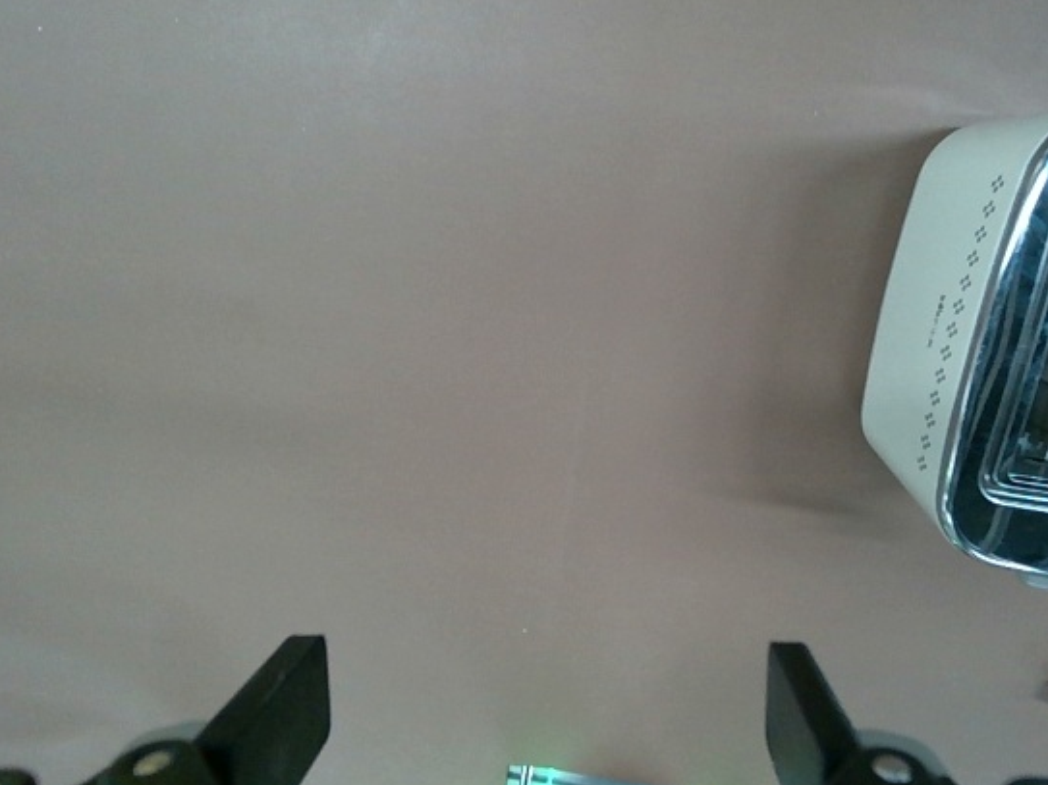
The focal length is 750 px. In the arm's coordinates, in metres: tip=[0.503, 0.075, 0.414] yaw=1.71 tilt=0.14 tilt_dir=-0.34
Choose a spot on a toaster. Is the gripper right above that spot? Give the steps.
Toaster: at (1037, 409)
Where the gripper would land: (619, 330)
Error right in the image ~ 0.239 m
Error up in the image ~ -0.018 m
Image right, in the arm's axes = (cos(yaw), sin(yaw)) = (cos(1.71), sin(1.71)) = (-0.139, 0.990)
Image up, in the arm's axes = (-sin(yaw), cos(yaw)) = (-0.990, -0.139)
Move = error right * image right + error up * image up = 0.239 * (-0.139, 0.990) + (-0.018) * (-0.990, -0.139) = (-0.015, 0.239) m
Target = tip + move = (0.503, 0.075) + (-0.015, 0.239) = (0.488, 0.314) m
Length of the move = sqrt((-0.015)**2 + 0.239**2) = 0.239 m
Lined up (within 0.02 m)? 0.239 >= 0.02, so no
